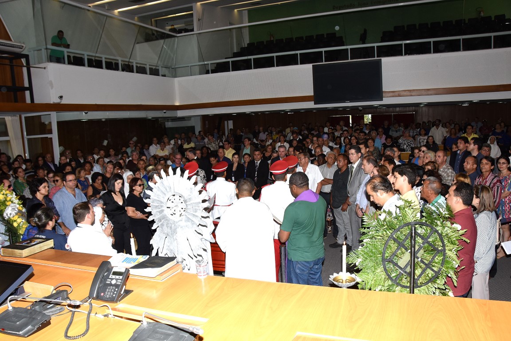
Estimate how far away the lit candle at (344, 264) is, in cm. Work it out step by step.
Opposite edges: (344, 241), (344, 283)
Actual size parallel to the image plane ≈ 28.8 cm
Apparent size = 283 − 241 = 42 px
Focal length ≈ 390 px
Depth = focal length × actual size / apparent size = 390 × 28.8 / 42 = 267.4 cm
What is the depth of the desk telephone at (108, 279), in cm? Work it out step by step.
Opposite edges: (108, 260), (108, 302)
Actual size parallel to the image plane ≈ 24.7 cm
Apparent size = 302 − 260 = 42 px
Depth = focal length × actual size / apparent size = 390 × 24.7 / 42 = 229.4 cm
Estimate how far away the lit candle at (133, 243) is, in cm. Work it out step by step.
Opposite edges: (130, 233), (134, 255)
Actual size parallel to the image plane ≈ 16.3 cm
Apparent size = √((134 − 130)² + (255 − 233)²) = 22 px
Depth = focal length × actual size / apparent size = 390 × 16.3 / 22 = 289.0 cm
